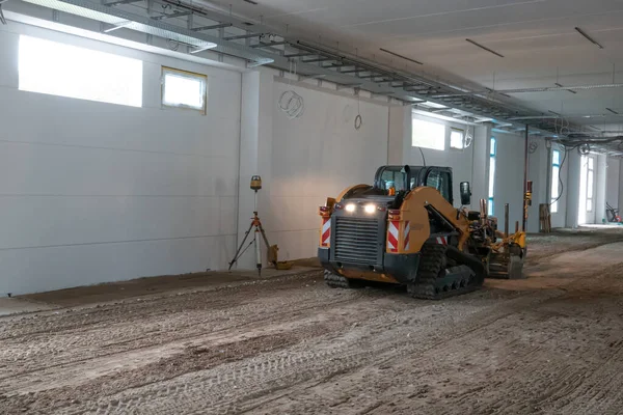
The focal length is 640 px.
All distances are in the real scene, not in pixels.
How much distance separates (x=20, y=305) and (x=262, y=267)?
4968 millimetres

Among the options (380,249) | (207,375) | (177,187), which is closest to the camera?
(207,375)

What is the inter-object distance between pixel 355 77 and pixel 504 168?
1247cm

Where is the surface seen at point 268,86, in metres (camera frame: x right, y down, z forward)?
(-0.81, -2.29, 12.10)

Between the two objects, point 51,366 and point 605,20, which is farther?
point 605,20

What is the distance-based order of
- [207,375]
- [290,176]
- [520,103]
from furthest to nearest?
1. [520,103]
2. [290,176]
3. [207,375]

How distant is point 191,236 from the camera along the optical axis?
1121cm

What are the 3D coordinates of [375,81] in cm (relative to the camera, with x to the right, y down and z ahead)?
(136, -268, 1359)

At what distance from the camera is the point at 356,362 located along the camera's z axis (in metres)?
5.84

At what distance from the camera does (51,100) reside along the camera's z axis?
895cm

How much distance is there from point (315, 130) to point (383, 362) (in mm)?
8625

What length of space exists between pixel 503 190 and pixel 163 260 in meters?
16.0

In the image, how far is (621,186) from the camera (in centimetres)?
3678

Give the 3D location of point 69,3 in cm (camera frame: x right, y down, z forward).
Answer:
(-292, -246, 771)

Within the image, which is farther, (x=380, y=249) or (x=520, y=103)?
(x=520, y=103)

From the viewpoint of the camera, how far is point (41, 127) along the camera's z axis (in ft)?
29.0

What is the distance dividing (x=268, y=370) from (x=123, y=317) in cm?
263

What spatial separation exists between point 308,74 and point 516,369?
8574mm

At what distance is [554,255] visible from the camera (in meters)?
16.0

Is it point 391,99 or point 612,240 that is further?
point 612,240

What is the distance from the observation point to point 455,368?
18.8 ft

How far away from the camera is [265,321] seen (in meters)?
7.52

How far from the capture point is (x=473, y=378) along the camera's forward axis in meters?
5.44
